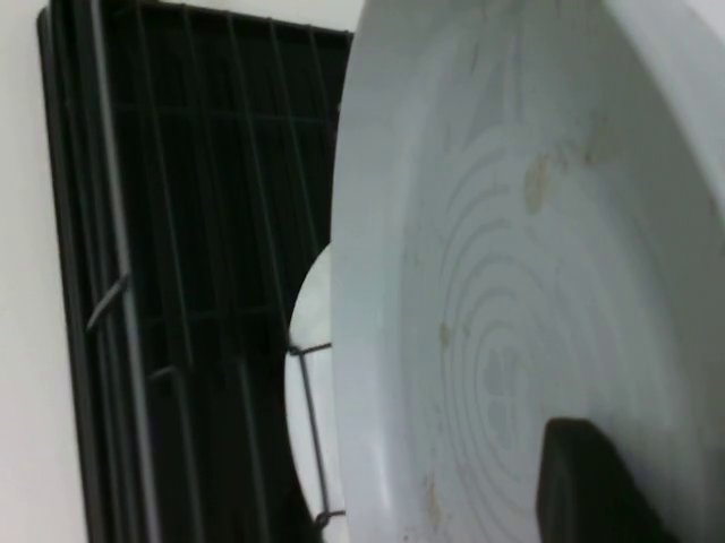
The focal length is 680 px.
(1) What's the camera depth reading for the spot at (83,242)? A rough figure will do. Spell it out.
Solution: Thirty-six centimetres
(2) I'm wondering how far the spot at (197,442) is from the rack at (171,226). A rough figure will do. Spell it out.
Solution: Twelve centimetres
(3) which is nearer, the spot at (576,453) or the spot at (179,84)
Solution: The spot at (576,453)
